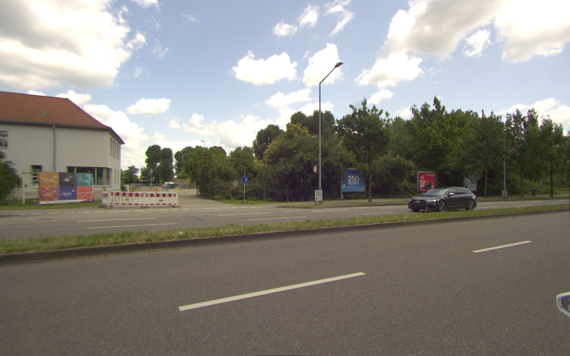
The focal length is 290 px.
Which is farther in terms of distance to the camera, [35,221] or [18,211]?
[18,211]

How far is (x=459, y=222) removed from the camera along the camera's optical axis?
10524mm

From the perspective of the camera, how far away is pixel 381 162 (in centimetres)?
3675

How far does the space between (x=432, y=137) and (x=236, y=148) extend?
85.3 feet

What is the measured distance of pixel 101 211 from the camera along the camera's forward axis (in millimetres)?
15475

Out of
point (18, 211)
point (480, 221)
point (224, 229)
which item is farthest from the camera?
point (18, 211)

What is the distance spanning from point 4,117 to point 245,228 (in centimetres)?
3854

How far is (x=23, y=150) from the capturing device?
105 feet

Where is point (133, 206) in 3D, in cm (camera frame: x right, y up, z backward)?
(-1000, -164, -1903)

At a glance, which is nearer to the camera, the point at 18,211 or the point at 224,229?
the point at 224,229

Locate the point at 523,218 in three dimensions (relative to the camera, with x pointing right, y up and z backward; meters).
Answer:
(9.49, -1.49, -11.74)

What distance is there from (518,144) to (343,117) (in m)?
30.4

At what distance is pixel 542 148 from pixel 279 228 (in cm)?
4666

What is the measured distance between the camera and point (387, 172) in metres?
37.3

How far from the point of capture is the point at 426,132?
30156 mm

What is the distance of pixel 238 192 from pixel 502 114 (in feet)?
122

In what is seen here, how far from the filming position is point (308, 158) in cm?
3175

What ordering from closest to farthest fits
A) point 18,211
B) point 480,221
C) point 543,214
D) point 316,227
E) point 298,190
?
point 316,227 → point 480,221 → point 543,214 → point 18,211 → point 298,190

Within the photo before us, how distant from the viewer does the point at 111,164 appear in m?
39.7

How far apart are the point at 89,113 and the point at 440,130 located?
41701mm

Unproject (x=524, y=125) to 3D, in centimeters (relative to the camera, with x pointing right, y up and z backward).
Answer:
(3280, 720, -4041)

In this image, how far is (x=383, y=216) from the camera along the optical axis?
9.83 meters
